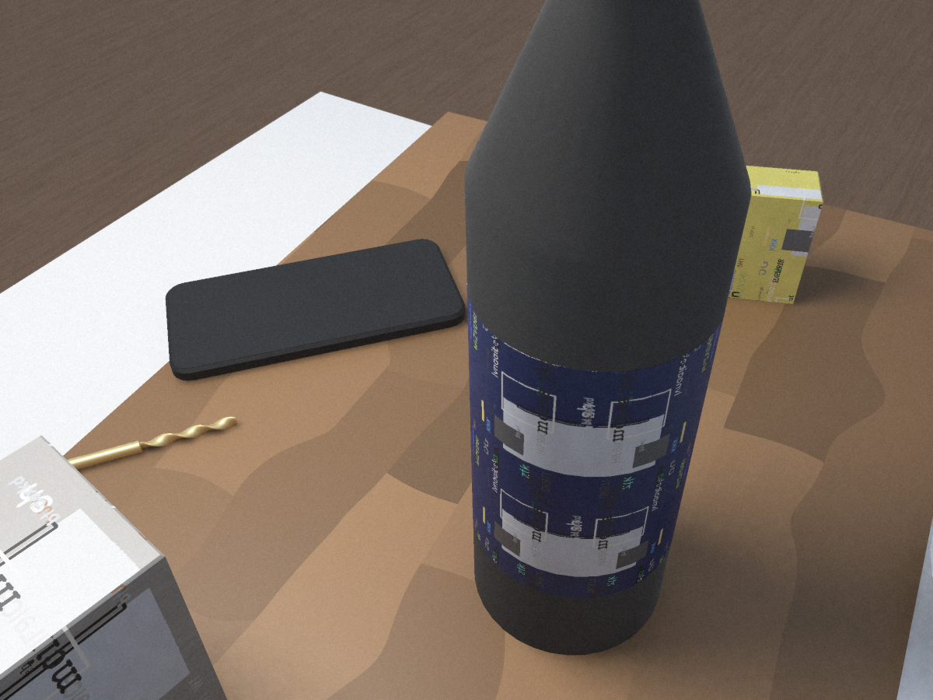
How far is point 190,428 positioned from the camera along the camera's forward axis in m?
0.422

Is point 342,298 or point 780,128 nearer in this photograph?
point 342,298

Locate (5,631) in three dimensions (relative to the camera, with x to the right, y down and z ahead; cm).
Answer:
(-11.4, 6.9, 22.1)

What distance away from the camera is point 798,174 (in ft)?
1.500

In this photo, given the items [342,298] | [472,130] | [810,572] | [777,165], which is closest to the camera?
[810,572]

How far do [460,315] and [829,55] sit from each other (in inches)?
89.20

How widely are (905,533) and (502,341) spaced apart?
23.2cm

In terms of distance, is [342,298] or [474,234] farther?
[342,298]

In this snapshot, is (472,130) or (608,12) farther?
(472,130)

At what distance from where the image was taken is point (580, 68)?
0.201 metres

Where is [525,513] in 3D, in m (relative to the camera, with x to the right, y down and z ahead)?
(0.019, 0.053, 0.289)

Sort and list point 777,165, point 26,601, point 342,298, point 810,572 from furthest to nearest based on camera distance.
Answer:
point 777,165
point 342,298
point 810,572
point 26,601

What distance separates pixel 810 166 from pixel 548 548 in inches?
74.66

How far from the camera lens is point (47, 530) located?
0.797 feet

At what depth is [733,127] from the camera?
22.2 cm

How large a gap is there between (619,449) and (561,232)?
0.250 feet

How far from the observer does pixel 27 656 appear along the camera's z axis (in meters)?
0.216

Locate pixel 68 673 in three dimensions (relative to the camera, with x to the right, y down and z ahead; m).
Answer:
(-0.102, 0.083, 0.229)

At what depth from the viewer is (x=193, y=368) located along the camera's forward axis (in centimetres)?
44.7

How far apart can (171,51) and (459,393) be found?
2.348 metres

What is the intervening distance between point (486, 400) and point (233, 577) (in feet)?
0.525

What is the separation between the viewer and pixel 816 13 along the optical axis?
2.575 meters

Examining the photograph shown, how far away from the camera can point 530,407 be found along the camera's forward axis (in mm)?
255
